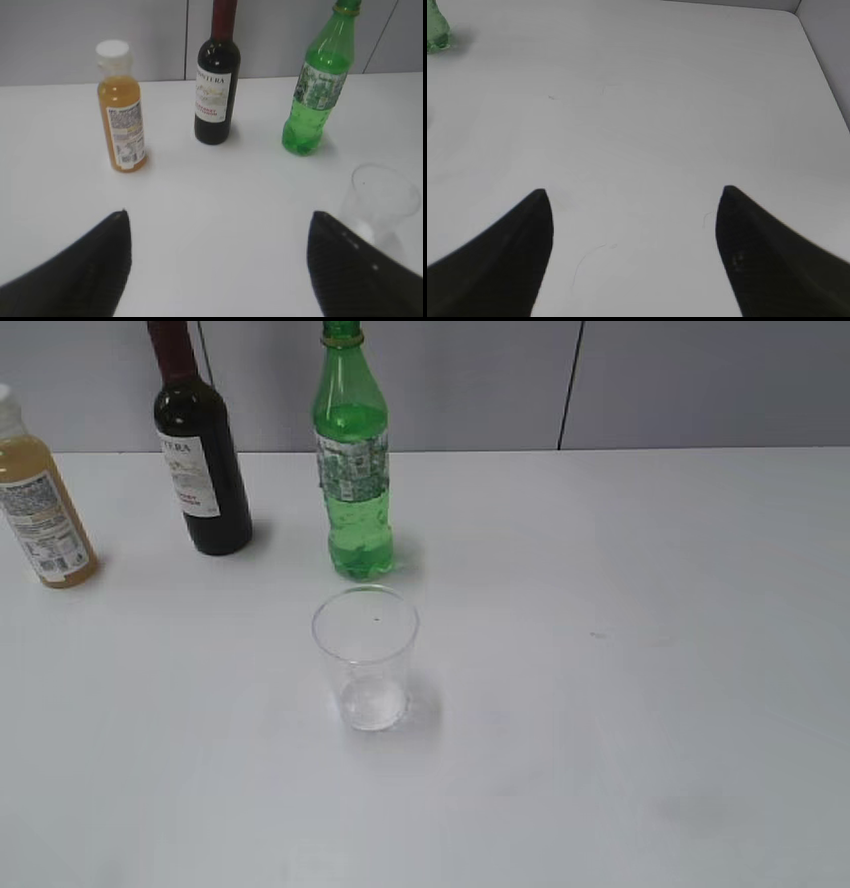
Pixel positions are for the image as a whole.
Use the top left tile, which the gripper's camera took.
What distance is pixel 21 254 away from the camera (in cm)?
37.9

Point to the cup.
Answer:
[379, 202]

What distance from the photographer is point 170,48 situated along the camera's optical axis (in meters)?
0.600

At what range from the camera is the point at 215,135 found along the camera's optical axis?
51.1 cm

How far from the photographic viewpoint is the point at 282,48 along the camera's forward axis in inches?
25.11

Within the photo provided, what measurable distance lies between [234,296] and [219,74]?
27.0 centimetres

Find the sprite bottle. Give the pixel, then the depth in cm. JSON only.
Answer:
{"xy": [316, 89], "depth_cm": 42.8}

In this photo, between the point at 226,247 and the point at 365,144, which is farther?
the point at 365,144

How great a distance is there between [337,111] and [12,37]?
586mm

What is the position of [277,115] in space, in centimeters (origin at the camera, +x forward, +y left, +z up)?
(60.1, -12.0, 6.2)

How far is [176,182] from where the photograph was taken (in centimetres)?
47.1

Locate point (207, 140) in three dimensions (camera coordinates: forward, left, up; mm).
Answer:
(520, 9, 14)

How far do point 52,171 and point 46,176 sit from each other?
0.012m

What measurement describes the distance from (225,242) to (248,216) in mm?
50

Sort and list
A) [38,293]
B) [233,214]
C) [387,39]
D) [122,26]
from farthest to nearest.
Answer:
[387,39] → [122,26] → [233,214] → [38,293]

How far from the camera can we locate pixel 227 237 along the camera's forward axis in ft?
1.360

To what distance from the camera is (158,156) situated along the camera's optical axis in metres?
0.504

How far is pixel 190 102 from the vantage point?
0.607 meters

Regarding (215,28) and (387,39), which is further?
(387,39)
